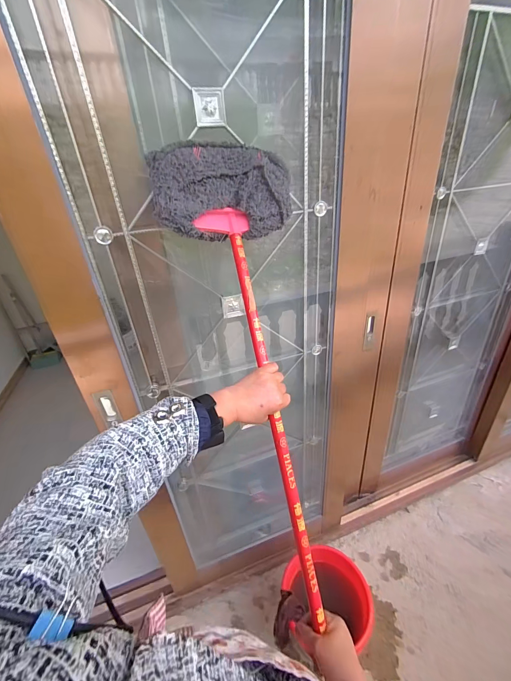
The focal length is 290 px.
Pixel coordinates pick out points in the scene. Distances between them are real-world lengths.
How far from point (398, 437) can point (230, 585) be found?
113.5cm

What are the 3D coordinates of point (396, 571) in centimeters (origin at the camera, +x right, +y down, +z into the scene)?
(71.1, 116.5, 149.0)

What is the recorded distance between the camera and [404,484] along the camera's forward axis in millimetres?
1760

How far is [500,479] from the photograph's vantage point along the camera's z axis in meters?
1.922

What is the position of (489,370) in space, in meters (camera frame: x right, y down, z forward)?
(1.261, 0.158, 1.568)

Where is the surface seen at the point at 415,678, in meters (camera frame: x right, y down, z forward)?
(0.634, 1.339, 1.177)

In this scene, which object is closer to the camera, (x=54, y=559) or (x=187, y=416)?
(x=54, y=559)

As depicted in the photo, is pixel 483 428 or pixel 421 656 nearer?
pixel 421 656

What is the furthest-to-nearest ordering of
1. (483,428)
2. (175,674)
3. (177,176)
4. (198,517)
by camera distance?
(483,428)
(198,517)
(177,176)
(175,674)

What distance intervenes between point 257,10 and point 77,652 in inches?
36.76

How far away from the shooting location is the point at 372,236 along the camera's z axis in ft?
3.092

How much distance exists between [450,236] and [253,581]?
5.996 feet

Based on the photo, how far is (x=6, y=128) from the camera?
46.2 cm

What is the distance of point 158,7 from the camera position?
0.525m

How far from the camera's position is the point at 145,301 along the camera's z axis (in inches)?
26.44

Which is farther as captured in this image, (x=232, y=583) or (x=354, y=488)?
(x=354, y=488)

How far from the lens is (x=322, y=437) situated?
3.819 ft

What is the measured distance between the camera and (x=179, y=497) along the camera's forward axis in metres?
1.048

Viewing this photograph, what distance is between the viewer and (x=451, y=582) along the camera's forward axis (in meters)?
1.455

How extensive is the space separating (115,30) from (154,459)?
2.410ft

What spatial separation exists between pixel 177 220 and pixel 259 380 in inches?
13.11

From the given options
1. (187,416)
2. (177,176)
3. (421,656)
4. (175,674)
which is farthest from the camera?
(421,656)

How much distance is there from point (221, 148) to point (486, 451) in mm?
2352
